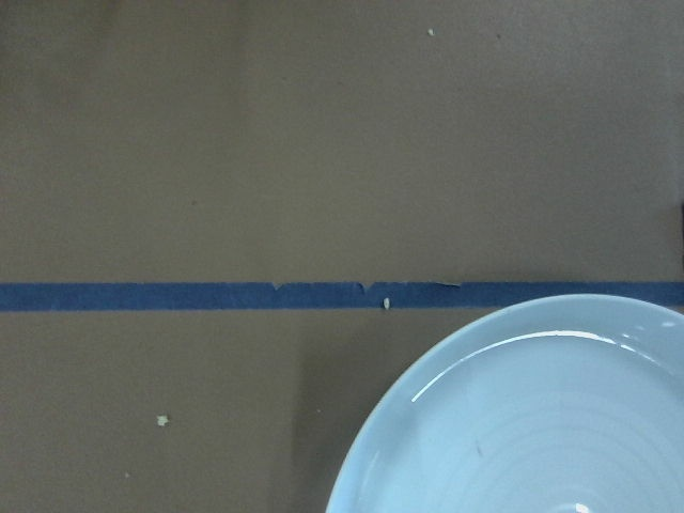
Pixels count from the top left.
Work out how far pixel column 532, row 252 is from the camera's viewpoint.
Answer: Approximately 0.193 m.
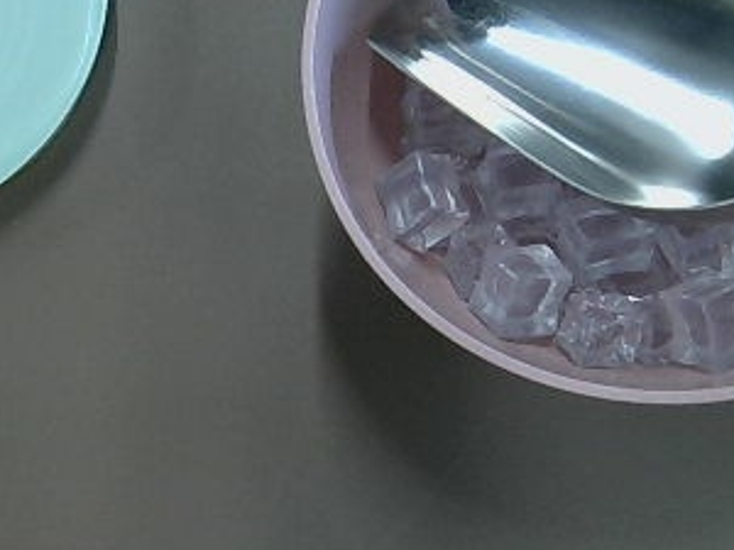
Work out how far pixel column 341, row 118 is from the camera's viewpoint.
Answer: Approximately 0.360 m.
